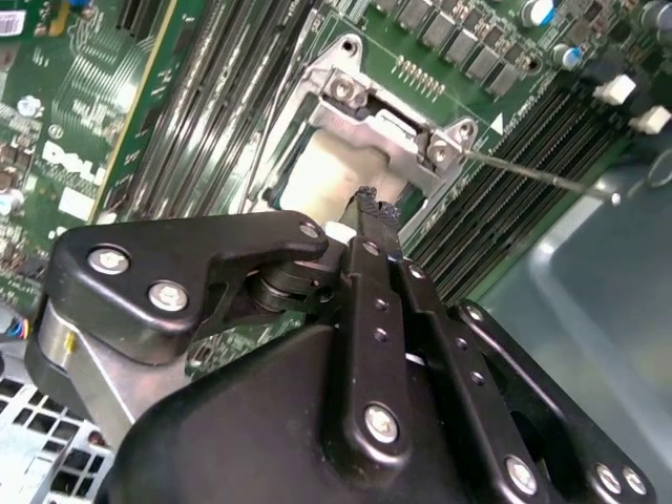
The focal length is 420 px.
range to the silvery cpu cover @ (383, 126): 15.4cm
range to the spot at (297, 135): 16.4cm
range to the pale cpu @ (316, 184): 16.8cm
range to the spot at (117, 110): 16.0cm
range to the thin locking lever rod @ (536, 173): 12.5cm
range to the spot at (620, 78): 14.1cm
